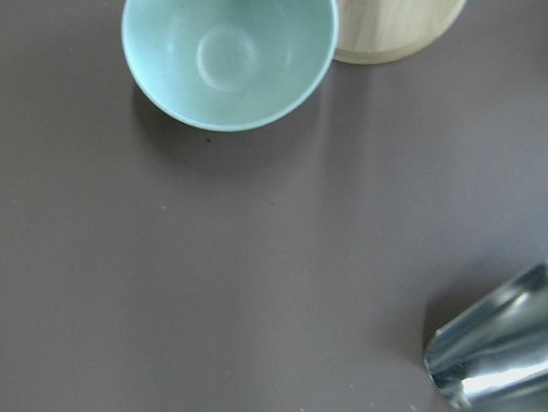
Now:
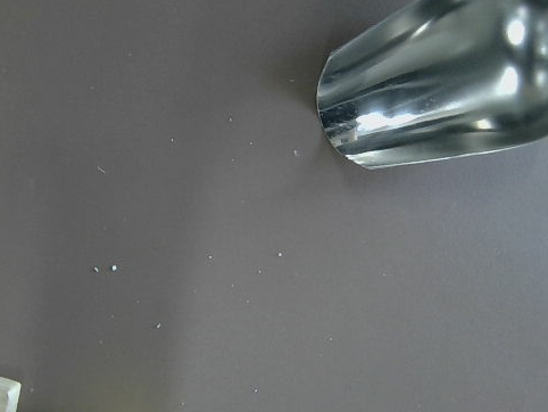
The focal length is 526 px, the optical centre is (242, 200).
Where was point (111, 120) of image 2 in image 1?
[247, 398]
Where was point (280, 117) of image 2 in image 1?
[394, 379]
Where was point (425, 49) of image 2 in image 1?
[519, 320]
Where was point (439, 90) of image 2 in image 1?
[537, 352]
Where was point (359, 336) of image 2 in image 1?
out of view
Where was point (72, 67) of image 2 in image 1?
[207, 356]
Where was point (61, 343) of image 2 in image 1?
out of view
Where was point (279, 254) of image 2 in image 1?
out of view
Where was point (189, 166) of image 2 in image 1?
out of view
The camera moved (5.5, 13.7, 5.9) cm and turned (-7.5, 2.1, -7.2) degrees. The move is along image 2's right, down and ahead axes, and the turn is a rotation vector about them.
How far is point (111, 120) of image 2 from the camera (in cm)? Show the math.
Same point in image 1: (247, 398)
Lens distortion: small
Without the rotation = (247, 398) rotated by (7.5, -2.1, 7.2) degrees = (208, 321)
Shift in y = 321 − 120 = 201 px
Pixels from centre = 321 − 200 = 121 px
Depth = (focal length × move down − pixels from centre × move ahead) ÷ shift = (526 × 13.7 − 121 × 5.9) ÷ 201 = (7206.2 − 713.9) ÷ 201 = 6492.3 ÷ 201 = 32.3 cm
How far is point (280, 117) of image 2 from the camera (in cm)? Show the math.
Same point in image 1: (394, 379)
Lens distortion: small
Without the rotation = (394, 379) rotated by (7.5, -2.1, 7.2) degrees = (350, 319)
Shift in y = 319 − 117 = 202 px
Pixels from centre = 319 − 200 = 119 px
Depth = (focal length × move down − pixels from centre × move ahead) ÷ shift = (526 × 13.7 − 119 × 5.9) ÷ 202 = (7206.2 − 702.1) ÷ 202 = 6504.1 ÷ 202 = 32.2 cm
